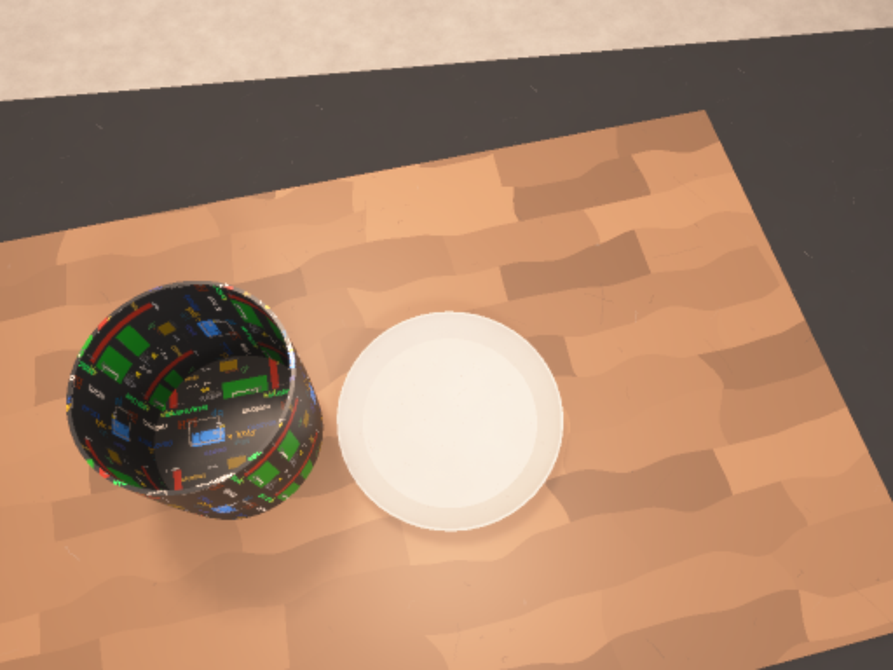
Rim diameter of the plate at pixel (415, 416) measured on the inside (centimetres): 13.5
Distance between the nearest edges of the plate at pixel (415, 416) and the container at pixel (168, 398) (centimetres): 1.0
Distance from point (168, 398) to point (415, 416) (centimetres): 15.6
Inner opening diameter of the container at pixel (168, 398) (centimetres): 10.6
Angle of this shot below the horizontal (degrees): 67
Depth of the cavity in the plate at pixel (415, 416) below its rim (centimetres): 1.0
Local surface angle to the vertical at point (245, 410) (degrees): 90
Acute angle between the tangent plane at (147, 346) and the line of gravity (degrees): 1
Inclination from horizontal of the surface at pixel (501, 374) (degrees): 0
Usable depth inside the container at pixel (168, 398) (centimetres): 9.6
